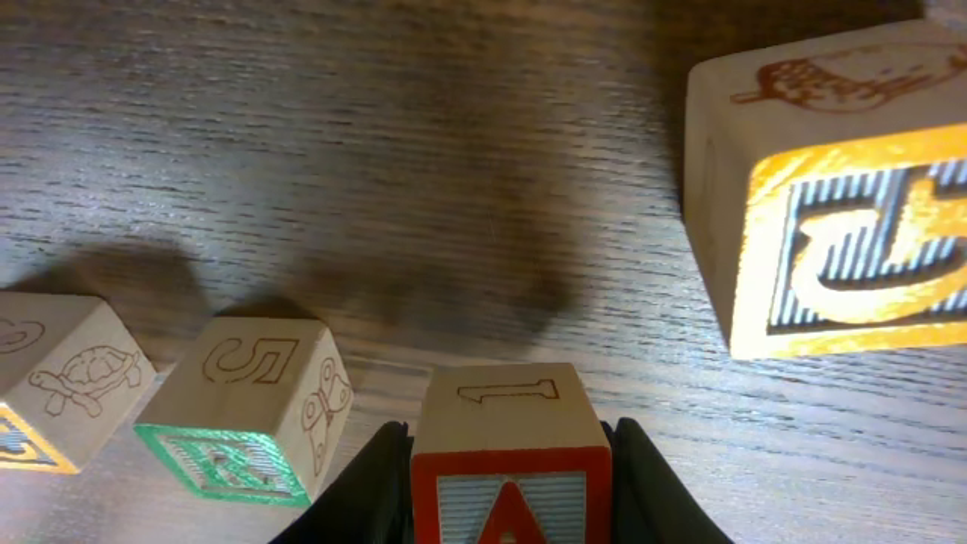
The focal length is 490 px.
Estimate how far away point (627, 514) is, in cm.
6.7
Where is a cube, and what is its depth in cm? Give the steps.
Location: (511, 438)
Edge pixels: (413, 453), (611, 453)
Span in the image = 611 − 413 = 198 px
True span ≈ 2.9 cm
Depth = focal length × true span / span in the image = 490 × 2.9 / 198 = 7.2 cm
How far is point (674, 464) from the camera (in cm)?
13.5
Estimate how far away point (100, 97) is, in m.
0.085
